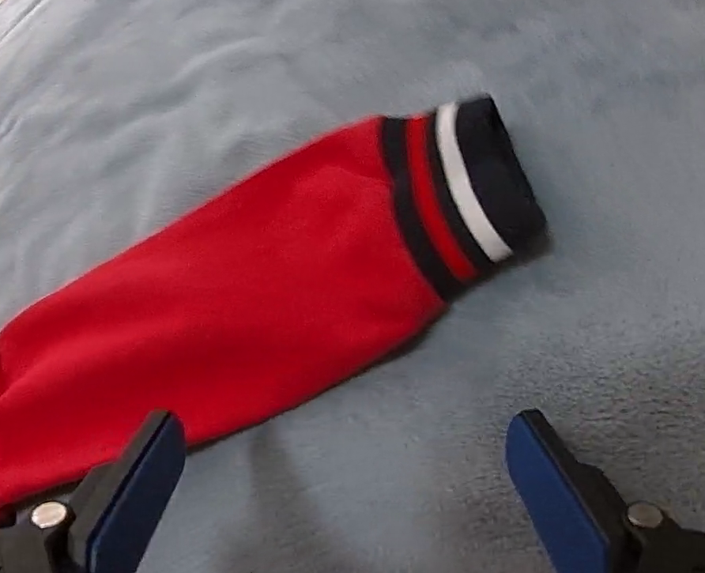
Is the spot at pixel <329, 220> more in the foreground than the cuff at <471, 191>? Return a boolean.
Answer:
False
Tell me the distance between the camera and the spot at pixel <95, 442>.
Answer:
The depth is 163 mm.
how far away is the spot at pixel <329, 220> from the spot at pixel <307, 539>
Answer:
roughly 104 mm
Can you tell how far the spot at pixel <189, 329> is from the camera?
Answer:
Roughly 162 mm.
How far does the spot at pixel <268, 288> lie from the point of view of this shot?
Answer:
Looks like 162 mm.
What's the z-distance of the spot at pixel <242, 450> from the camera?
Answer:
Around 150 mm.
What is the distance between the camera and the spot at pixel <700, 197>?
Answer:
Maybe 126 mm.
